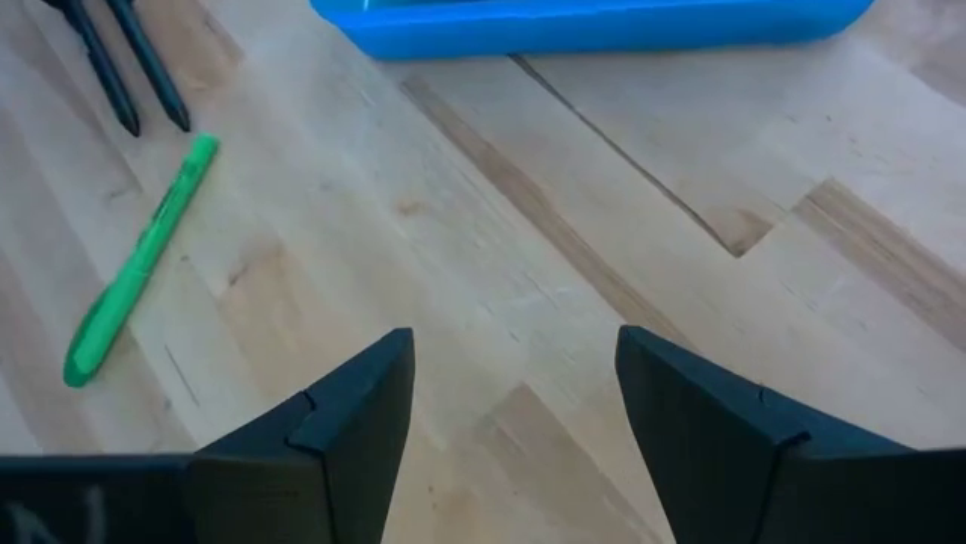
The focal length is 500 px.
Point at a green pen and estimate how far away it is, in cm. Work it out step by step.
Pixel: (138, 265)
Edge pixels: (68, 384), (210, 134)
Span in pixels = √((210 − 68)² + (384 − 134)²) = 288 px
Real span ≈ 14.0 cm
Depth = focal length × real span / span in pixels = 500 × 14.0 / 288 = 24.3 cm
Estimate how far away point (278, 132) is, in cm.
23.7
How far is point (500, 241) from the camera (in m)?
0.199
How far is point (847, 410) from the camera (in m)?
0.158
